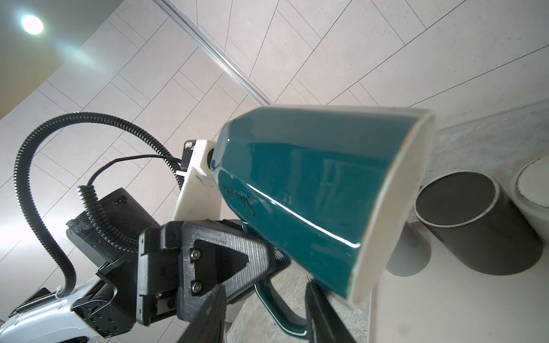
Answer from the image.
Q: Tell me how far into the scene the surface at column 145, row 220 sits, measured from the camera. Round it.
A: approximately 21 cm
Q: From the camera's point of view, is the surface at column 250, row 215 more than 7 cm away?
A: yes
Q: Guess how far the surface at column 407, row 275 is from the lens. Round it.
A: approximately 30 cm
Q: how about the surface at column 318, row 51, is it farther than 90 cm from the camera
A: no
